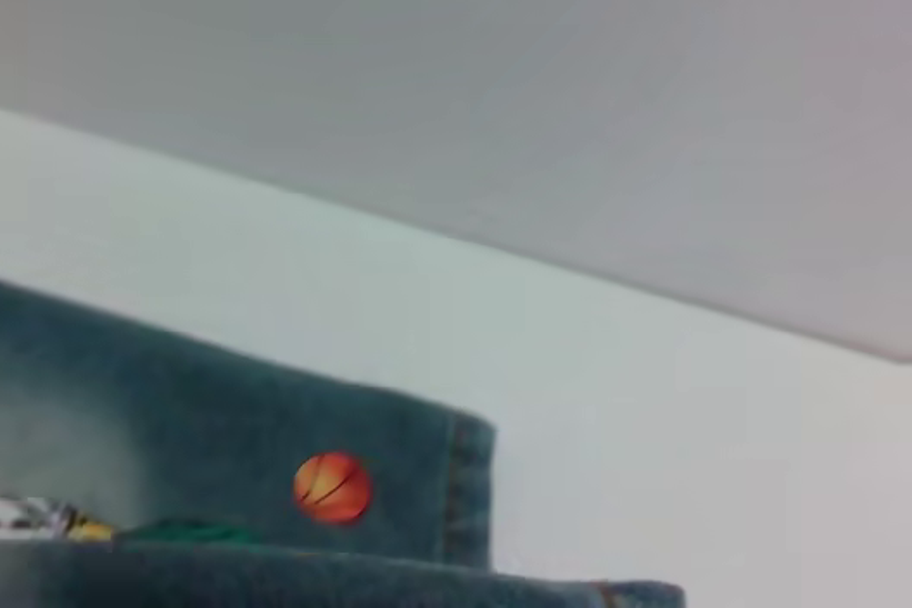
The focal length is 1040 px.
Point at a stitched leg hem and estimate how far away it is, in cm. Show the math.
Position in the image: (467, 489)
Opposite edges: (448, 489), (491, 491)
Apparent size = sqrt((491 - 448)^2 + (491 - 489)^2) = 43 px
True size: about 1.6 cm
Distance from the camera = focal length * true size / apparent size = 1040 * 1.6 / 43 = 38.7 cm
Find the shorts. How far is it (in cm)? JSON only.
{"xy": [64, 401], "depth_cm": 38.0}
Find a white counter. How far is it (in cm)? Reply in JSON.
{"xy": [634, 349], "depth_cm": 45.9}
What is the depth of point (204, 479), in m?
0.367
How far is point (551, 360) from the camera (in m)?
0.444
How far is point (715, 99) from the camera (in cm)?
42.2
